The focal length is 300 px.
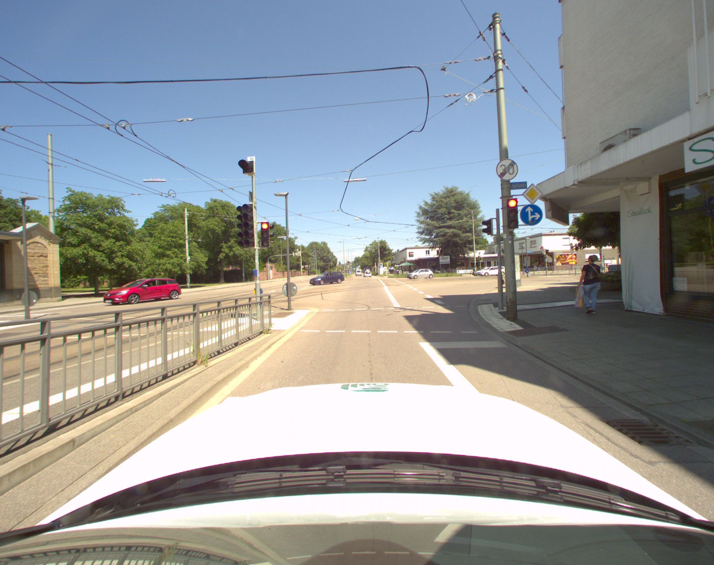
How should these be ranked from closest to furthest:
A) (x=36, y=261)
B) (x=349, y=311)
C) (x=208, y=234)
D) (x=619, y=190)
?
(x=619, y=190)
(x=349, y=311)
(x=36, y=261)
(x=208, y=234)

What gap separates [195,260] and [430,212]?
46.3 m

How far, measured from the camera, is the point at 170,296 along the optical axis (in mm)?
19894

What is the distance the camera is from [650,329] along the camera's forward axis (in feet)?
19.3

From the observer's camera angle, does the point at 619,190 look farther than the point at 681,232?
Yes

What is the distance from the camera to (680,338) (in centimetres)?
517

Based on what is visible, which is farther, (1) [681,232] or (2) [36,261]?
(2) [36,261]

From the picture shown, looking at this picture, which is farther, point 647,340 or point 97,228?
point 97,228

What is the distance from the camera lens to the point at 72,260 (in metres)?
24.2

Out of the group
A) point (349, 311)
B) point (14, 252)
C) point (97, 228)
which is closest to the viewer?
point (349, 311)

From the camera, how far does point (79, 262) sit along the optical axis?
77.9ft

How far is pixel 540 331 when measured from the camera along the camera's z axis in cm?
671

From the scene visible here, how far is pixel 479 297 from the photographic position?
1424 cm

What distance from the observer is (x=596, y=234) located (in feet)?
46.2

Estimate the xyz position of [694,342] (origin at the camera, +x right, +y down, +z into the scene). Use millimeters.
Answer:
(5640, 984, 4927)

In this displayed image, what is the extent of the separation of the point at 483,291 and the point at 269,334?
14.4 metres

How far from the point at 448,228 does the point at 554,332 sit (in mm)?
59572

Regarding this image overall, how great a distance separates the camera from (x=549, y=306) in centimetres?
986

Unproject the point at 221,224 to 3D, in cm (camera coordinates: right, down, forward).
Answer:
(-2140, -910, 4712)

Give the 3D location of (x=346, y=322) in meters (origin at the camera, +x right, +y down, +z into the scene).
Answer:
(-0.30, 1.18, 9.01)

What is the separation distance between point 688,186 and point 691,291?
99.5 inches

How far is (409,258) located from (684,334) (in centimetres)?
7163

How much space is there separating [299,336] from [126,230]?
2948cm
